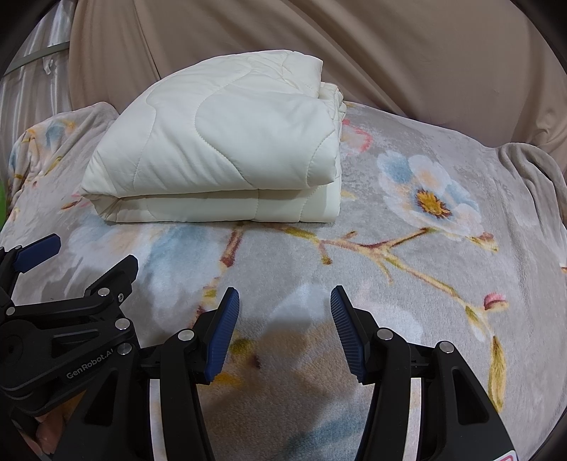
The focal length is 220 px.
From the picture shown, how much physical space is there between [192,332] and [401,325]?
0.129m

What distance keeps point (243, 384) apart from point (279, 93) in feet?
0.636

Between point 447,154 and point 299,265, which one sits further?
point 447,154

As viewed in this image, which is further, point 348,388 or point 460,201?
point 460,201

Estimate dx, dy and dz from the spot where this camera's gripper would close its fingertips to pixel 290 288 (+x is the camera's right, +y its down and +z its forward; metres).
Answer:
(0.004, -0.002, 0.019)

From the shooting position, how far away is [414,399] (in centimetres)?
8.8

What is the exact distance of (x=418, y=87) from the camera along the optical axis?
0.326 meters

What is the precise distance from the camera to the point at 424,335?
0.118 meters

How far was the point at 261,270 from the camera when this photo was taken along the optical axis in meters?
0.158

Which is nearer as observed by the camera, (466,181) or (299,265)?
(299,265)

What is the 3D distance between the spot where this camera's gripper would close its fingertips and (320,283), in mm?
34

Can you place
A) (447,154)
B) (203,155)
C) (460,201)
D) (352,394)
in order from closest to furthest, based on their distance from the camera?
(352,394) → (203,155) → (460,201) → (447,154)

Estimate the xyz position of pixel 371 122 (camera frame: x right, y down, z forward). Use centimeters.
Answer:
(15.2, -19.8, 31.7)

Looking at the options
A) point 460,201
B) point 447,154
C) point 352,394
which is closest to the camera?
point 352,394

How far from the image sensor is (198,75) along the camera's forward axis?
159mm

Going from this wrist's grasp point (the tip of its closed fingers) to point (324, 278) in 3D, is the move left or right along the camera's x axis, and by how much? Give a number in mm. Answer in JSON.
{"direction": "right", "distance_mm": 29}

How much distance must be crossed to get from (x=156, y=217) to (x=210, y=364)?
0.535ft

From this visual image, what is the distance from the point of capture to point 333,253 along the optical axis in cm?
17.1

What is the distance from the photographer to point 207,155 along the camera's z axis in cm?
12.8

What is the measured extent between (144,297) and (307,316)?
119 mm

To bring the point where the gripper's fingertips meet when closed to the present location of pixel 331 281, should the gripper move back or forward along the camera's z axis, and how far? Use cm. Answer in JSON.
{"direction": "forward", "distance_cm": 2.4}

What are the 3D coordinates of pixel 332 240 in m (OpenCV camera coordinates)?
(0.041, 0.002, 0.182)

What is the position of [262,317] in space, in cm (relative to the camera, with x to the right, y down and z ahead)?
(-1.3, 5.0, 13.2)

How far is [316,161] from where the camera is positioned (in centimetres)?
12.2

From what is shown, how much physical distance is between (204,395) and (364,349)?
8.9 centimetres

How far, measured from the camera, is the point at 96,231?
181 millimetres

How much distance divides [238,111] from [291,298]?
0.133 metres
